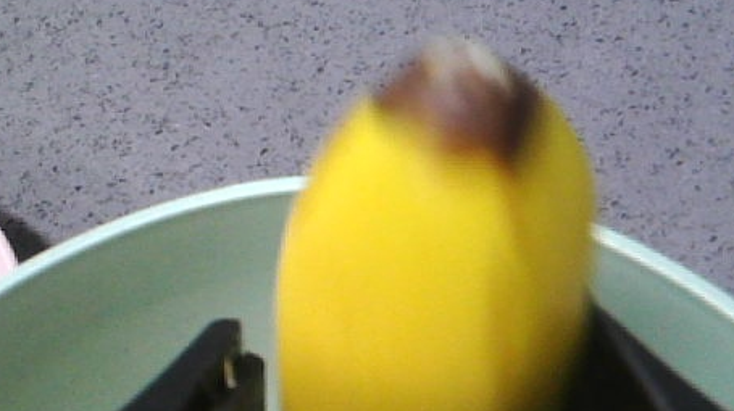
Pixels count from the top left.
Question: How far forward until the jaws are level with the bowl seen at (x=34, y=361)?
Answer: 35 millimetres

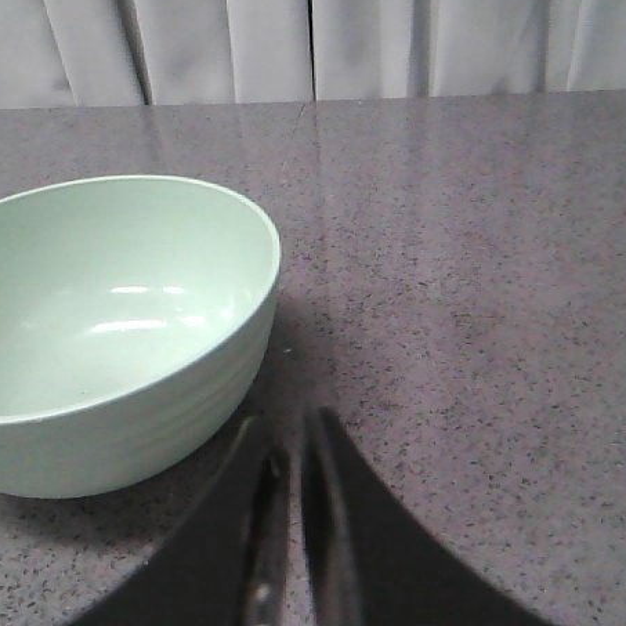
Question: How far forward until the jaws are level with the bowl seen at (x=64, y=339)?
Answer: 261 millimetres

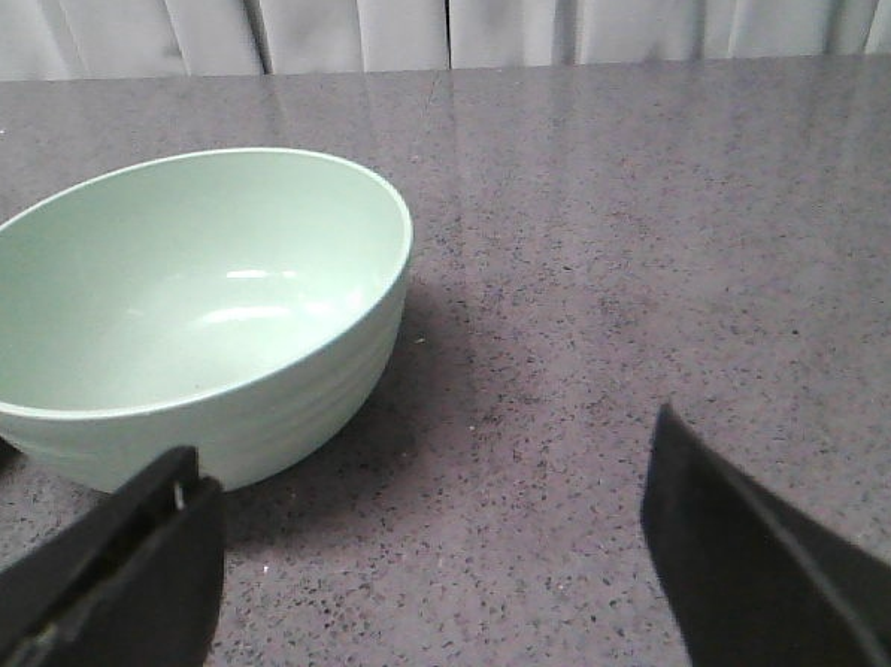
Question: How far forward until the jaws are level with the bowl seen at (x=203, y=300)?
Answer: 278 millimetres

